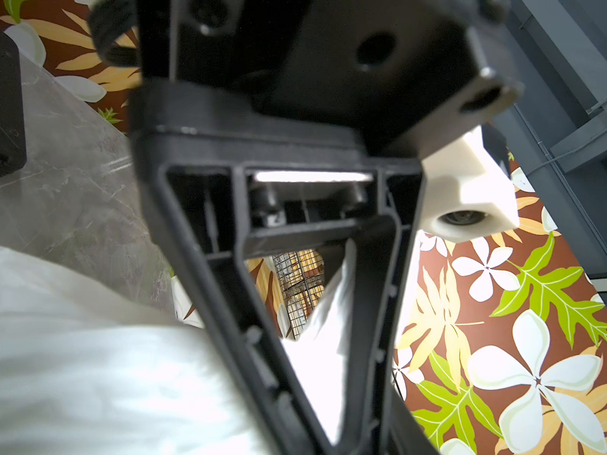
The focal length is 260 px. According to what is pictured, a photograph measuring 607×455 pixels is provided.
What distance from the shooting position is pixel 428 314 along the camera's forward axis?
22.74 inches

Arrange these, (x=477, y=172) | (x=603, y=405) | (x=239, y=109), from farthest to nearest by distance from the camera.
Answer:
(x=603, y=405) → (x=477, y=172) → (x=239, y=109)

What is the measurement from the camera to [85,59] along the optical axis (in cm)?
53.6

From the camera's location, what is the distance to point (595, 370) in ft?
1.65

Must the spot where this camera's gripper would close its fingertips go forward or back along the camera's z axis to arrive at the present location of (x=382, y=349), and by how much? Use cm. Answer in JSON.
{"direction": "back", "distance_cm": 3.3}

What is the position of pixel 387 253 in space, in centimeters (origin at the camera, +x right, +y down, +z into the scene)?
(2.1, 0.6, 6.2)

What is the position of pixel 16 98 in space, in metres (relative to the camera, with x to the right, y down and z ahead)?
(-0.358, -0.151, 0.337)

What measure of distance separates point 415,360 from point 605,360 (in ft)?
1.28

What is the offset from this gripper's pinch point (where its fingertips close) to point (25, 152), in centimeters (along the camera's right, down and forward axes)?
(-34.4, -13.6, 23.2)

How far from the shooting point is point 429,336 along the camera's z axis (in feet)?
1.86

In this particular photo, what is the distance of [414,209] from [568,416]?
761 millimetres

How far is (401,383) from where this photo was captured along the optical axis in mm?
551

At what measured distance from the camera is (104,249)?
48.2 centimetres

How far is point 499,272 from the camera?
576 mm

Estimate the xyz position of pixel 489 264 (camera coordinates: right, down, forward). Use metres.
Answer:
(0.440, 0.082, 0.584)

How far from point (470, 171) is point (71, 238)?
54.4cm

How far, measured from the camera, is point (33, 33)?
477mm

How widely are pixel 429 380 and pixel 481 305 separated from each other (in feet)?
0.65

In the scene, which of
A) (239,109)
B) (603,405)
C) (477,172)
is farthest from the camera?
(603,405)

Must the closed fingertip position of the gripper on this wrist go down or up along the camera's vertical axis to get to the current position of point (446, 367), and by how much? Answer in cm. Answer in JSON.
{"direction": "down", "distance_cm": 23.6}

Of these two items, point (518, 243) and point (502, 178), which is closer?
point (502, 178)

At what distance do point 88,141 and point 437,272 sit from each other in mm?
794

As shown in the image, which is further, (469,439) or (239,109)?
(469,439)

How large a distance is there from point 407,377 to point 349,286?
603 mm

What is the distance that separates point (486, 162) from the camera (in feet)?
0.31

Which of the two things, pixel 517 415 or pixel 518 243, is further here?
pixel 518 243

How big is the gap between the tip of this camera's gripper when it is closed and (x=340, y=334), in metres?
0.04
